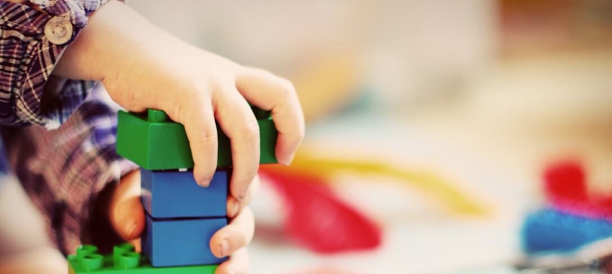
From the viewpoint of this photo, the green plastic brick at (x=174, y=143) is 35.1 centimetres away.
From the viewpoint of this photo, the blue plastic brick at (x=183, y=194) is 36.3 centimetres away.
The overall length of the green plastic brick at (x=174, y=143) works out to 5.9 centimetres.
